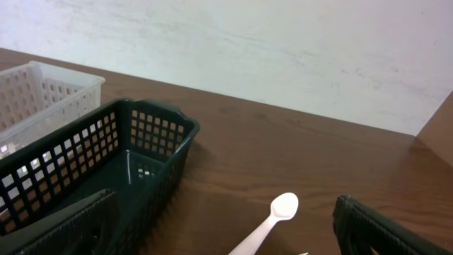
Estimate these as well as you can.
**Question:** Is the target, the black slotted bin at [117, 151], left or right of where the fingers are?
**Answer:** left

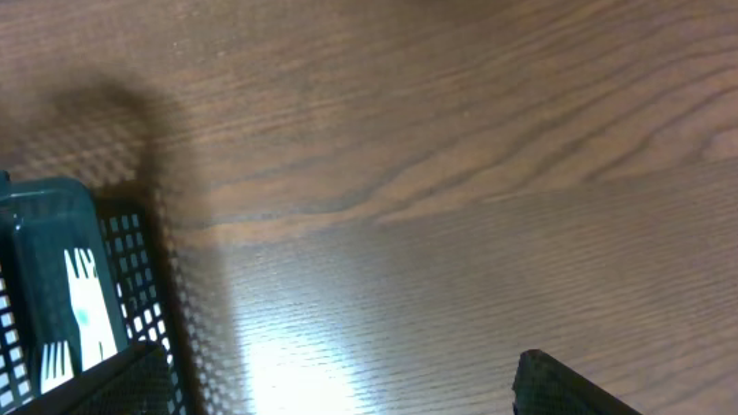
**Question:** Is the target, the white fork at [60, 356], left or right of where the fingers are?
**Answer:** left

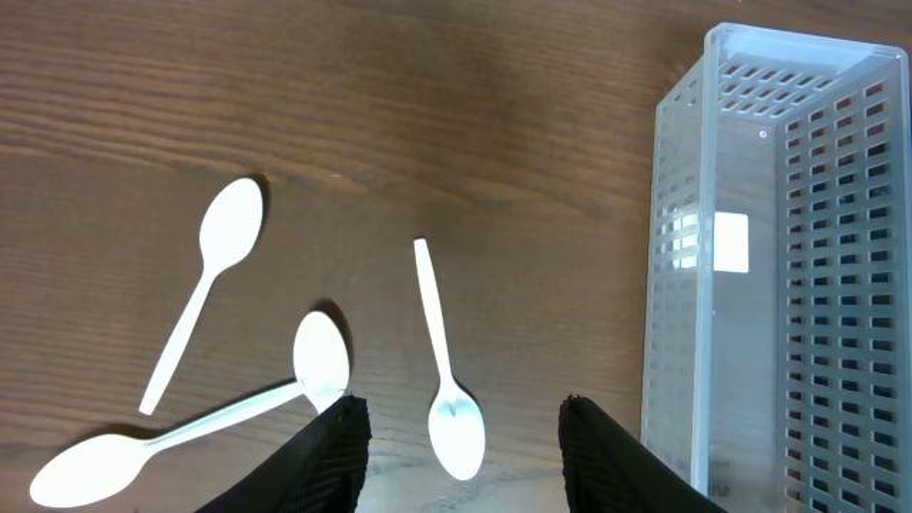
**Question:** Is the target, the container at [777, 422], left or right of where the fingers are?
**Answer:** right

